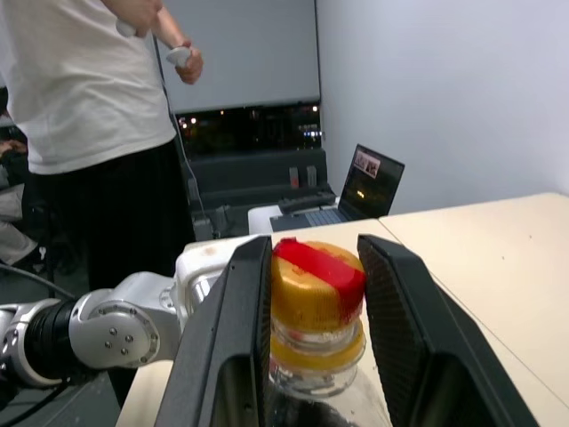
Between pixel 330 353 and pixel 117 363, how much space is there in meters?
0.207

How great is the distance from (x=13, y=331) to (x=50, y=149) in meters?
0.601

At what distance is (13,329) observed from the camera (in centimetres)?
24.3

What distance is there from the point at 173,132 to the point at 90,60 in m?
0.229

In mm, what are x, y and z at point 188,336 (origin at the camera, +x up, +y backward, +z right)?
(-22, -63, -17)

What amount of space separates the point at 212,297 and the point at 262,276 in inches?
0.44

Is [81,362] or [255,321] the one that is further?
[81,362]

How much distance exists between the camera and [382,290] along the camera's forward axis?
0.079 m

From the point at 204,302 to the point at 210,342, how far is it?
10mm

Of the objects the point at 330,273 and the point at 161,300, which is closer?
the point at 330,273

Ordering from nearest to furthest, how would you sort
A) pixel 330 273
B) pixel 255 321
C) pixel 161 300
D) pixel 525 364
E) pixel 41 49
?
pixel 255 321 < pixel 330 273 < pixel 161 300 < pixel 525 364 < pixel 41 49

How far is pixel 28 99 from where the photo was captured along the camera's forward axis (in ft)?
2.284

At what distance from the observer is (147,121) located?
0.795m

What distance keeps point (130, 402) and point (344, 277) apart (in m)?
0.350

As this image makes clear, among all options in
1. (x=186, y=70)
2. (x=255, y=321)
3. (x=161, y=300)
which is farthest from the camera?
(x=186, y=70)

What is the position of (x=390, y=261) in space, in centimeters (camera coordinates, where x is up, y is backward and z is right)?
(-1.0, -7.7, 2.4)

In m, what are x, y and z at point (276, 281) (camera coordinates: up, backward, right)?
(-0.016, -0.086, -0.001)

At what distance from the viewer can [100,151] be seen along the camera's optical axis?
29.20 inches

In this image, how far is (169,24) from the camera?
2.948ft

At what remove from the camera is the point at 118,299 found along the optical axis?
0.234 metres

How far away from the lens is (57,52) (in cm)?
67.0

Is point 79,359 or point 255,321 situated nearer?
point 255,321

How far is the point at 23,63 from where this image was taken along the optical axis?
26.00 inches
